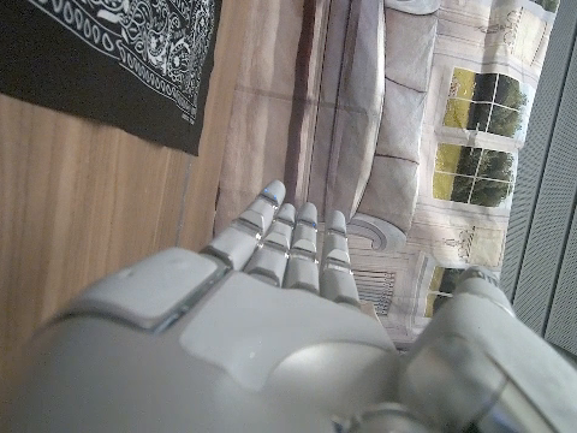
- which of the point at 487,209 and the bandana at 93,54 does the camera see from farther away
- The point at 487,209, by depth.
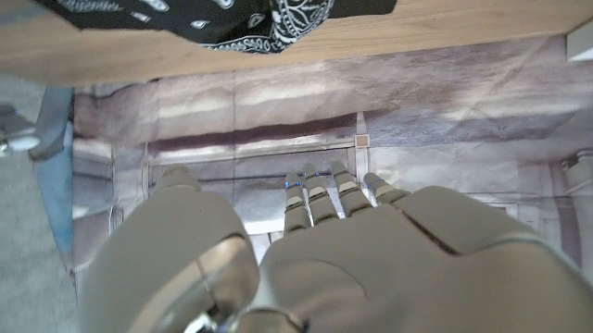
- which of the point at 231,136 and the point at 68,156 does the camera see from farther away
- The point at 68,156, by depth.
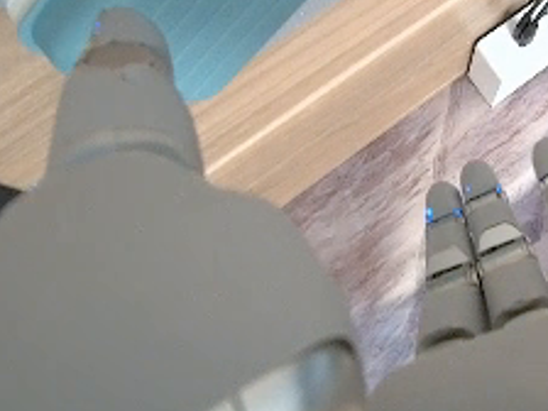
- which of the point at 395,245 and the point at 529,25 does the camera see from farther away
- The point at 395,245, by depth.
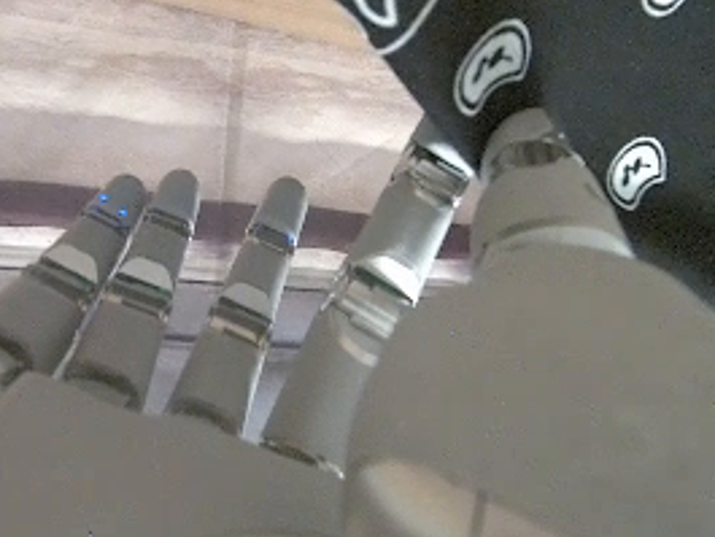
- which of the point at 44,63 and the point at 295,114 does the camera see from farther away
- The point at 295,114, by depth.
